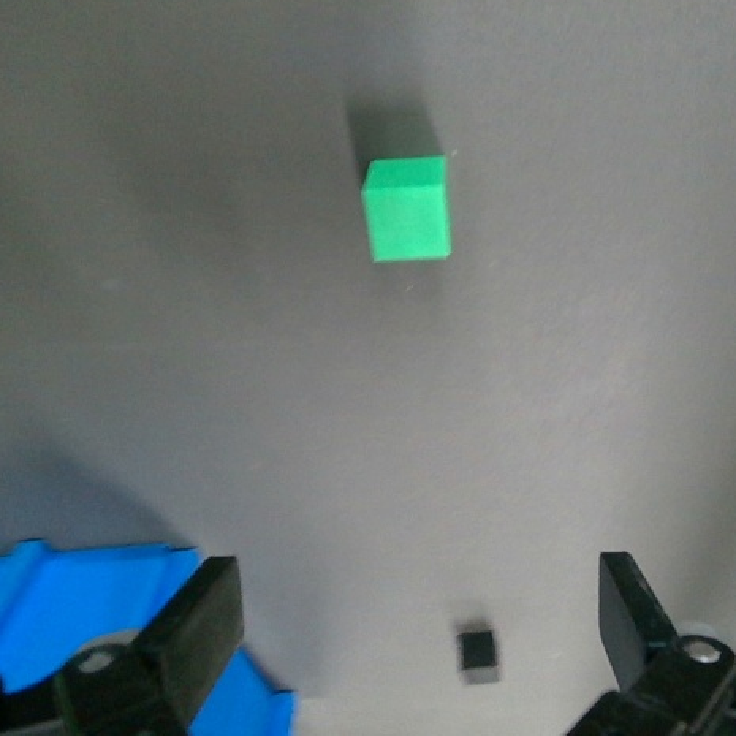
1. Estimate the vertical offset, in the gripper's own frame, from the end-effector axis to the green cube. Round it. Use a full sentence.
Aligning the fingers with the green cube, as seen in the wrist camera, takes a vertical move of 5 in up.
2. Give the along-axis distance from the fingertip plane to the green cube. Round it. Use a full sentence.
The approach depth from the fingertips to the green cube is about 4 in.
